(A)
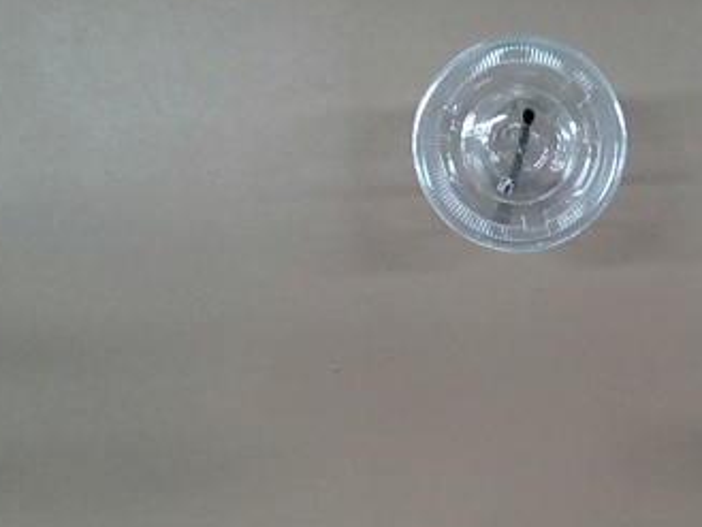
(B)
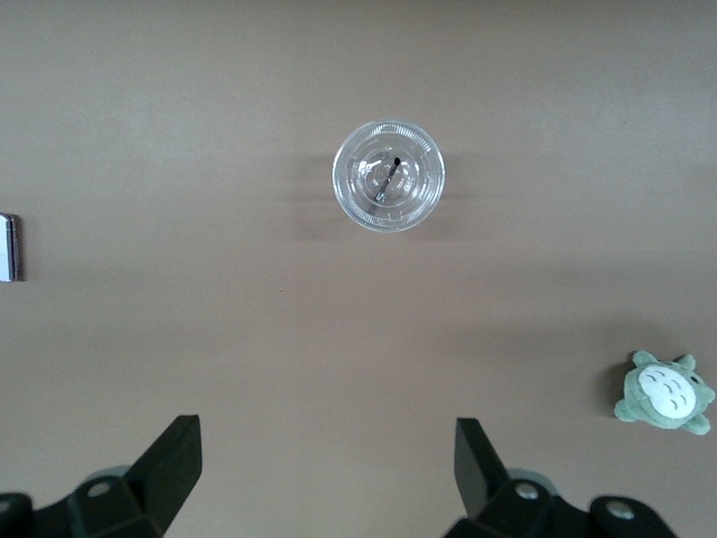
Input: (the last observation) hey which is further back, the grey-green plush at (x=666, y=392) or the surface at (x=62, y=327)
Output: the surface at (x=62, y=327)
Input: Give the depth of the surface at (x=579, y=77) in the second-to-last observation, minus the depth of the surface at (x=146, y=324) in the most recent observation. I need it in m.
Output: -0.201 m
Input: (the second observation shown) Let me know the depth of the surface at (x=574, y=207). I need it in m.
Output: 0.520 m
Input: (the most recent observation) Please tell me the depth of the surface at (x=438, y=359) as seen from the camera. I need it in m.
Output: 0.564 m
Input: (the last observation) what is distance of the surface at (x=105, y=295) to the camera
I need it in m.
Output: 0.563 m
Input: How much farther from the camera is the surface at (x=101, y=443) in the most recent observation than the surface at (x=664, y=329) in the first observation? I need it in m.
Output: 0.097 m
